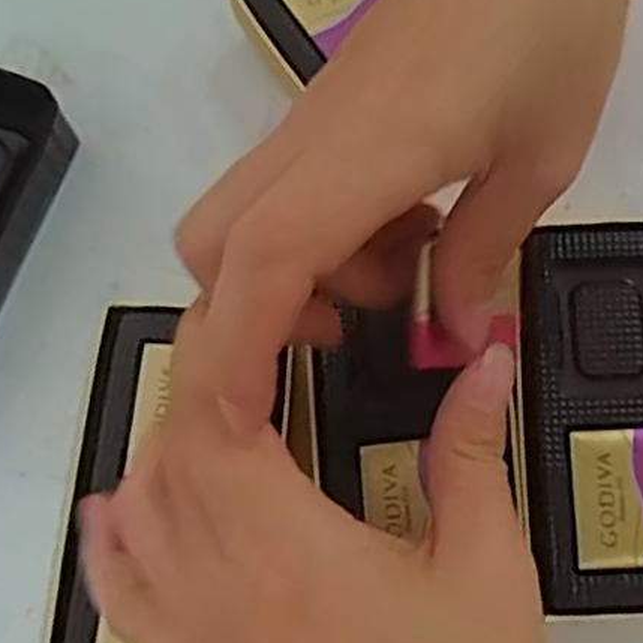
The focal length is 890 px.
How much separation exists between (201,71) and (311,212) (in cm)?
18.1

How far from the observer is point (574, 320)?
0.875 feet

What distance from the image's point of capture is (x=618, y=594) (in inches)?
9.57

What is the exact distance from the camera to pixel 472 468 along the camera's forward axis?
201mm

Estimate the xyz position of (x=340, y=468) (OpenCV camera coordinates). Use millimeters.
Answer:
(6, 42, 259)

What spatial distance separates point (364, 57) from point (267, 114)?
0.469 ft

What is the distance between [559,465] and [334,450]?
6.5 centimetres

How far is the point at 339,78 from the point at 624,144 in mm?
159

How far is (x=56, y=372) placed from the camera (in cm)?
31.1

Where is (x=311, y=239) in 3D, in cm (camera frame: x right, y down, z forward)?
(-0.1, -1.5, 16.2)

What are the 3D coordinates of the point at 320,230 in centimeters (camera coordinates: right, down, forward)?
(0.0, -1.7, 16.2)

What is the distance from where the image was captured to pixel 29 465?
0.995ft

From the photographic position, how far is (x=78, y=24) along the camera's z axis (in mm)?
338

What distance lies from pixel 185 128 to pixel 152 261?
0.164 feet

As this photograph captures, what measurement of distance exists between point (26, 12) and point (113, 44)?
35 mm

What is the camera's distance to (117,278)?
1.026 feet

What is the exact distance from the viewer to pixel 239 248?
162mm

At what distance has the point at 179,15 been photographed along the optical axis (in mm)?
331
